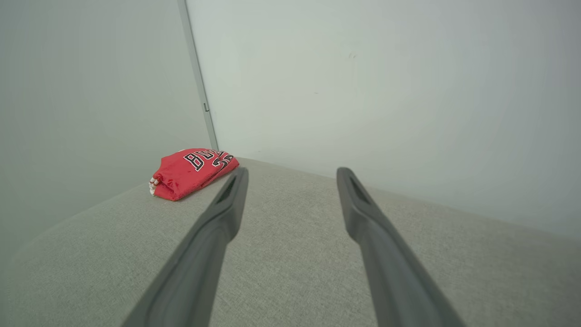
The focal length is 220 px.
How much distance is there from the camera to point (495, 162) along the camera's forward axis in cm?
44.5

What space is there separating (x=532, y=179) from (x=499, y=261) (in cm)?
29.9

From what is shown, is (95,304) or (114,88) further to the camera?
(114,88)

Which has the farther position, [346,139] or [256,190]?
[346,139]

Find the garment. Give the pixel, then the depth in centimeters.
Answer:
[190, 172], 48.6 centimeters

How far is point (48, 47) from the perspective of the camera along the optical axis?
1.799 feet

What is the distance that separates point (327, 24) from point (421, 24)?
0.710 ft

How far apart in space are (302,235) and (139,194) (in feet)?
1.28

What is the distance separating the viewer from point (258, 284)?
0.25 metres

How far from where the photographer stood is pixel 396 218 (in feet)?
1.10

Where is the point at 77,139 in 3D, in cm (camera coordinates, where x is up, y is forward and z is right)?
(6.5, 63.2, -63.0)

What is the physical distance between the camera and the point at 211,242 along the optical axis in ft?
0.23

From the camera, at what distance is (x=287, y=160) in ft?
2.59

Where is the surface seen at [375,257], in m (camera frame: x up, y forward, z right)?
(-0.030, 0.068, 0.026)

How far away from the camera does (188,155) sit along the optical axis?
530 millimetres

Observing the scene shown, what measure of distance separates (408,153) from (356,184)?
523 millimetres

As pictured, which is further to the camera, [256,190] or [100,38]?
[100,38]

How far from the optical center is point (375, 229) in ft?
0.24
